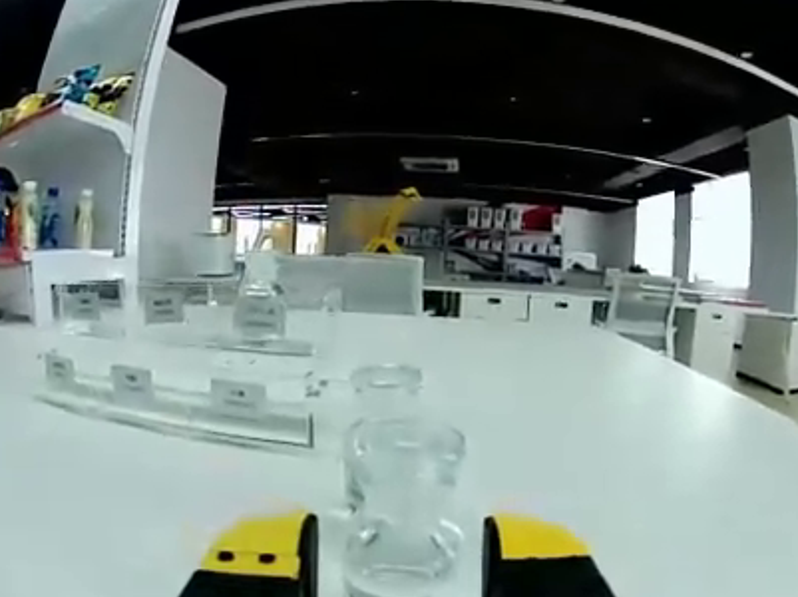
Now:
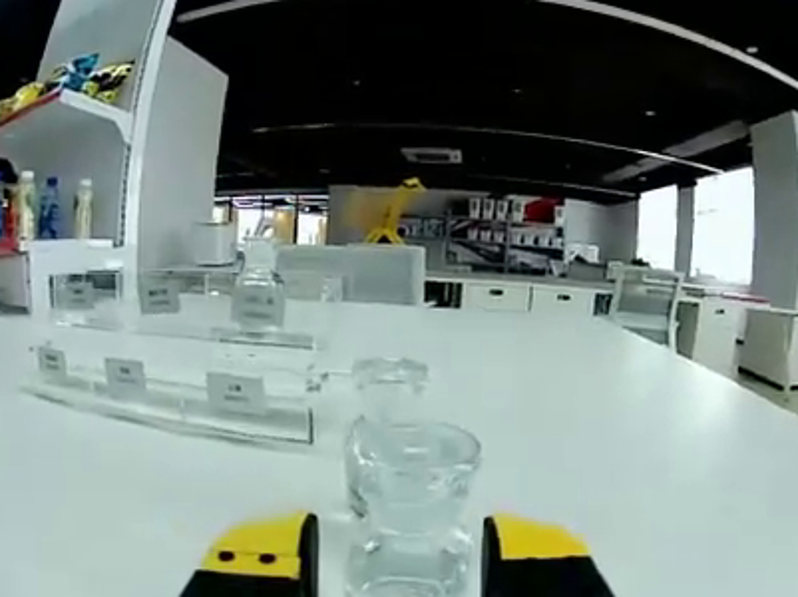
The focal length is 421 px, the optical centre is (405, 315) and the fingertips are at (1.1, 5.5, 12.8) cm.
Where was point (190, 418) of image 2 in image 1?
[194, 424]
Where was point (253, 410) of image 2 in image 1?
[256, 416]
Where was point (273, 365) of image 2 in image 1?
[274, 372]
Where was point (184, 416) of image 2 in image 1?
[189, 422]
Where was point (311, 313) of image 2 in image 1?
[311, 322]
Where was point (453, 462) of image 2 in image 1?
[440, 453]
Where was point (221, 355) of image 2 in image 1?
[222, 362]
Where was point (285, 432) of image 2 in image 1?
[286, 436]
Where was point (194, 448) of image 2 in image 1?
[197, 452]
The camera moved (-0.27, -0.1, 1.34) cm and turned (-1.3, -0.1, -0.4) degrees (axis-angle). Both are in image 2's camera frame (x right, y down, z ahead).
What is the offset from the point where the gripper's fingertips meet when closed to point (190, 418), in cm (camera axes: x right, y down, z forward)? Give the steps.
Match in image 1: (194, 424)
Lens distortion: too large to triangulate
Estimated depth ≈ 29.8 cm
Right of the camera ≈ -17.2 cm
Down from the camera ≈ 8.3 cm
Offset = (right, down, depth) - fingertips = (-17.2, 8.3, 29.8) - (1.1, 5.5, 12.8) = (-18.3, 2.8, 17.0) cm
Would the fingertips close on that exact spot? no
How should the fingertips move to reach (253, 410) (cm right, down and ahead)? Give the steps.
Match in image 1: (256, 416)
Lens distortion: small
With the camera's turn undone = (256, 416) rotated by (1.3, 0.1, 0.4) degrees = (257, 405)
Disparity in y = 405 - 410 = -5 px, too small to triangulate
Estimated depth ≈ 29.8 cm
Right of the camera ≈ -11.5 cm
Down from the camera ≈ 7.2 cm
Offset = (right, down, depth) - fingertips = (-11.5, 7.2, 29.8) - (1.1, 5.5, 12.8) = (-12.6, 1.7, 17.0) cm
Would the fingertips close on that exact spot? no
